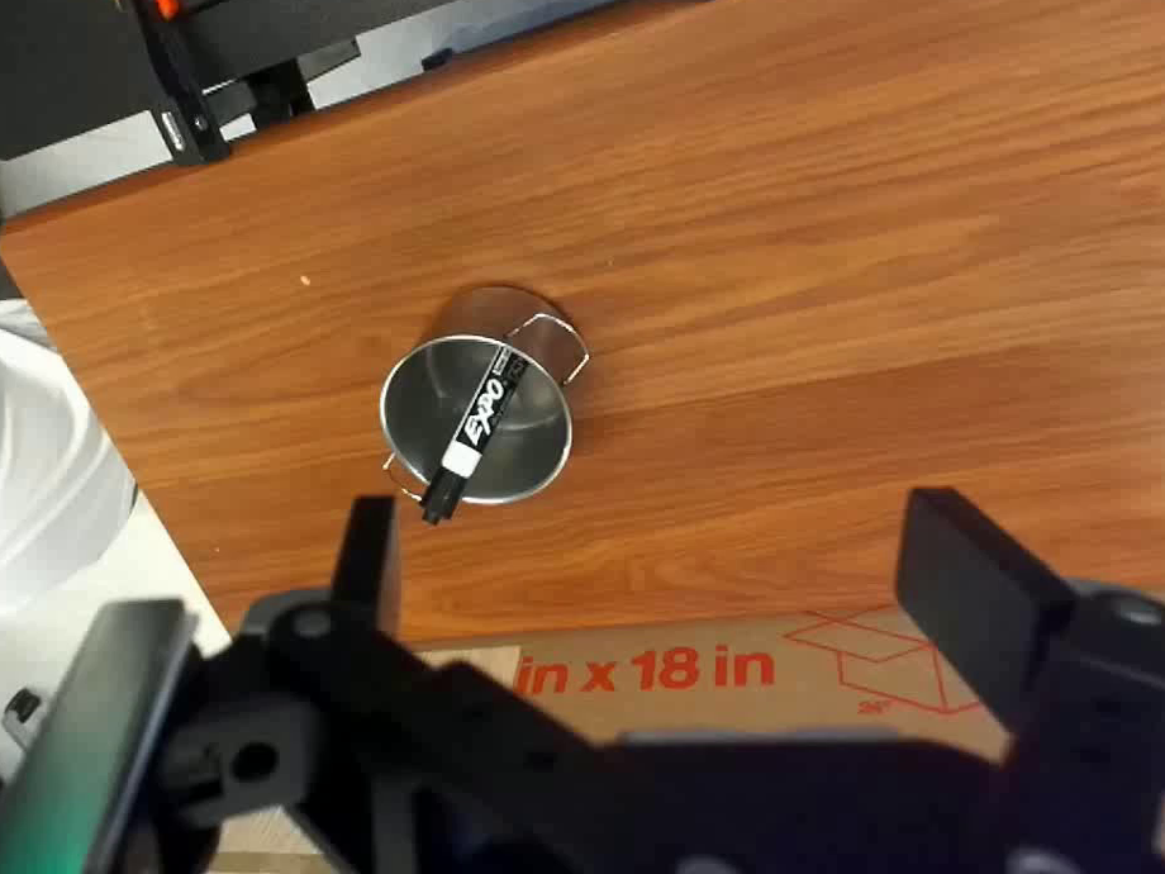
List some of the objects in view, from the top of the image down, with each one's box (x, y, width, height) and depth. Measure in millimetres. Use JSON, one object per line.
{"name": "silver metal pot", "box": [380, 286, 210, 218], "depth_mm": 506}
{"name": "black expo marker", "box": [422, 345, 106, 181], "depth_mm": 468}

